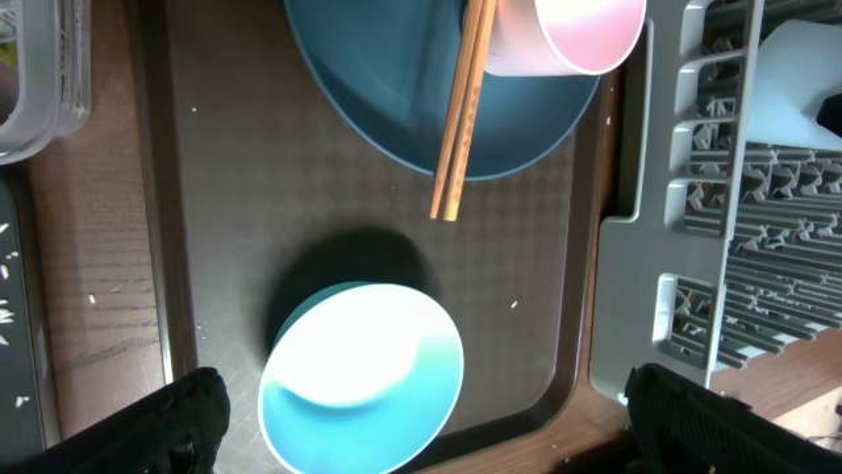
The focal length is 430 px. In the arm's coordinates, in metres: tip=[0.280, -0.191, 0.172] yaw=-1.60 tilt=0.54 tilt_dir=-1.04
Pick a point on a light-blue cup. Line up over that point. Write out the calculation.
Light-blue cup: pixel (344, 425)
Spot straight below the gripper: (284, 246)
Gap right in the picture ≈ 0.028 m
Gap up in the picture ≈ -0.119 m
Picture right, in the arm's axes = (cos(yaw), sin(yaw)) = (cos(-1.60), sin(-1.60)) = (-0.029, -1.000)
Picture up, in the arm's axes = (-sin(yaw), cos(yaw)) = (1.000, -0.029)
Move = gap right × picture right + gap up × picture up = 0.028 × (-0.029, -1.000) + (-0.119) × (1.000, -0.029) = (-0.120, -0.025) m
New position = tip + move = (0.280, -0.191) + (-0.120, -0.025) = (0.160, -0.216) m
Length of the move = √((-0.120)² + (-0.025)²) = 0.123 m
Lined up already (within 0.02 m)? 0.123 ≥ 0.02, so no
